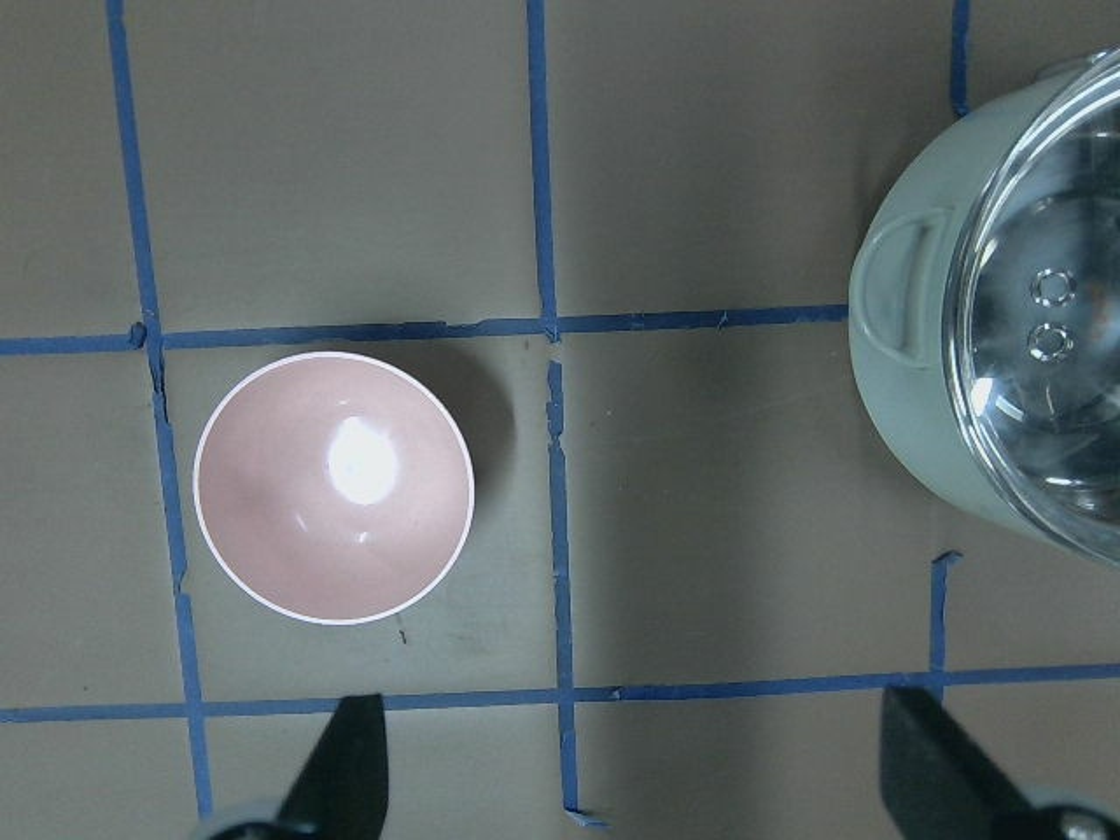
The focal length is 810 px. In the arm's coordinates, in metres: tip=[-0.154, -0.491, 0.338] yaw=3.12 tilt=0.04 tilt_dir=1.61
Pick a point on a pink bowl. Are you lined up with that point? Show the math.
Pink bowl: pixel (336, 480)
Where the gripper would land: (583, 438)
Offset right in the image ≈ -0.151 m
Offset up in the image ≈ -0.023 m
Image right, in the arm's axes = (cos(yaw), sin(yaw)) = (cos(3.12), sin(3.12)) = (-1.000, 0.022)
Image up, in the arm's axes = (-sin(yaw), cos(yaw)) = (-0.022, -1.000)
Move = offset right * image right + offset up * image up = -0.151 * (-1.000, 0.022) + (-0.023) * (-0.022, -1.000) = (0.152, 0.020) m
Target = tip + move = (-0.154, -0.491) + (0.152, 0.020) = (-0.002, -0.471) m
Distance to move = sqrt(0.152^2 + 0.020^2) = 0.153 m
Lined up (within 0.02 m)? 0.153 >= 0.02, so no
